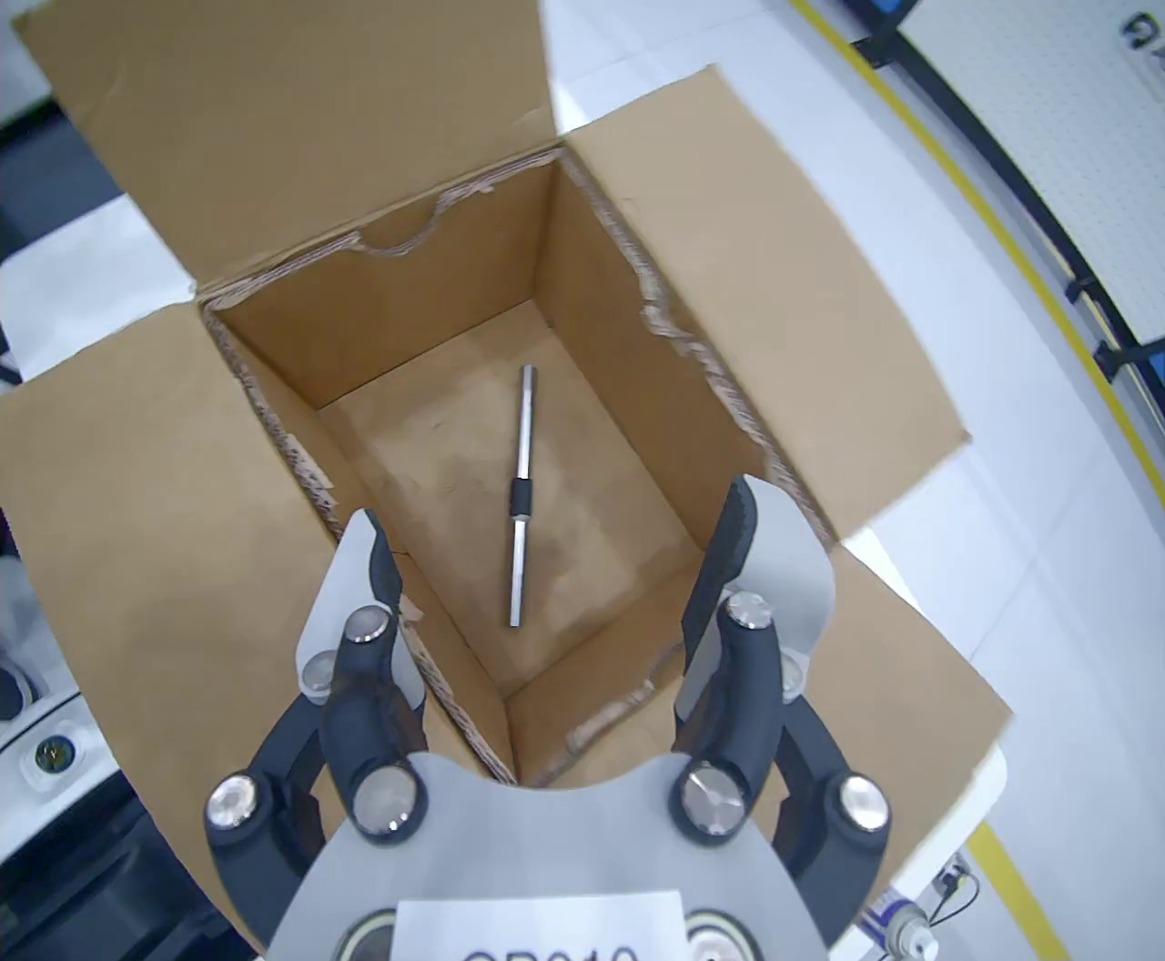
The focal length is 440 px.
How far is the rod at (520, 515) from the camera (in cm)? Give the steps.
Real size ≈ 22.2 cm
Edges: (518, 626), (524, 365)
Apparent size = √((524 − 518)² + (626 − 365)²) = 261 px
Depth = focal length × real size ÷ apparent size = 440 × 22.2 ÷ 261 = 37.4 cm
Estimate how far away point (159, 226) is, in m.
0.189
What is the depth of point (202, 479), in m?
0.204
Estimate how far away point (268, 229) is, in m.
0.214
